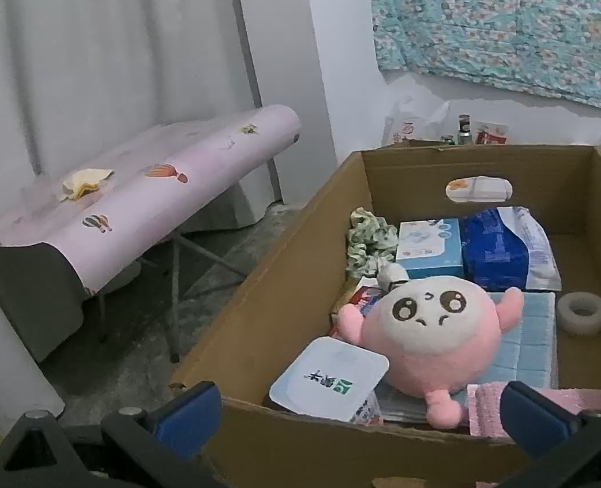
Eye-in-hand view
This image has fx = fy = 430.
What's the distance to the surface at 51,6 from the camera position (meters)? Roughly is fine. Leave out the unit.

0.97

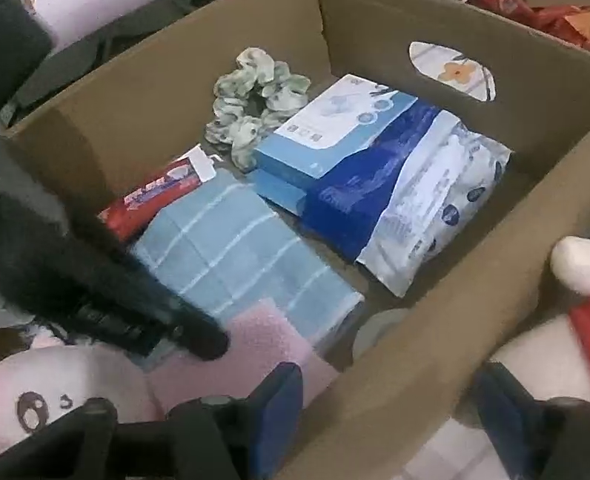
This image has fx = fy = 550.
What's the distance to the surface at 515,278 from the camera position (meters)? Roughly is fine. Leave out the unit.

0.24

